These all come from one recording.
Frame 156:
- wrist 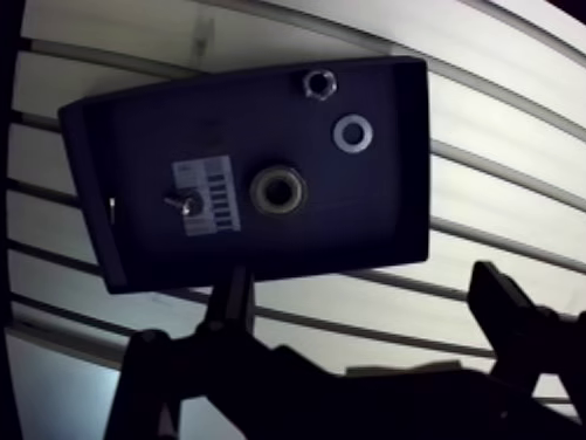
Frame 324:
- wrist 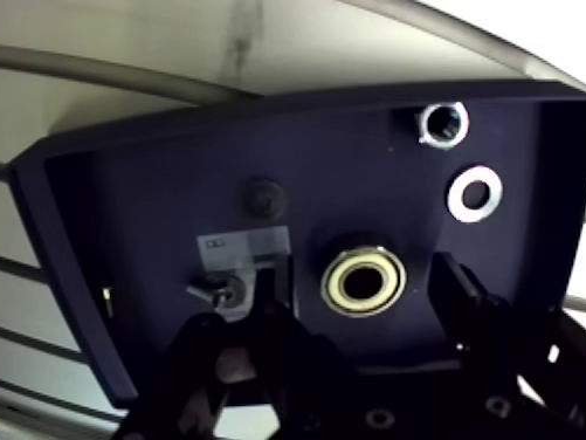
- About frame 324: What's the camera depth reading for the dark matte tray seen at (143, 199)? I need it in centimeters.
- 16.4 cm
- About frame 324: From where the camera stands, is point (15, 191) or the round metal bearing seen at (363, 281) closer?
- Point (15, 191)
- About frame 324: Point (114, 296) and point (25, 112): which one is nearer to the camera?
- Point (25, 112)
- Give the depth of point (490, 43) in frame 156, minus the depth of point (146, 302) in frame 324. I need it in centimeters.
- 6.4 cm
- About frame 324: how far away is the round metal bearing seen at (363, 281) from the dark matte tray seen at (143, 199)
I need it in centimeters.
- 9.2 cm
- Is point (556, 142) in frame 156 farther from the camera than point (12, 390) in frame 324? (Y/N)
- Y
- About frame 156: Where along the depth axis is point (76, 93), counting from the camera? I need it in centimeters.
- 25.2 cm
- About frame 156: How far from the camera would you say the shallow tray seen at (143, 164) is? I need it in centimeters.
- 26.7 cm
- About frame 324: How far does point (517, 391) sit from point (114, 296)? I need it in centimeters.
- 15.7 cm
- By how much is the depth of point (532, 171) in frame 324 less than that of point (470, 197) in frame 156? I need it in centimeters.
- 12.8 cm
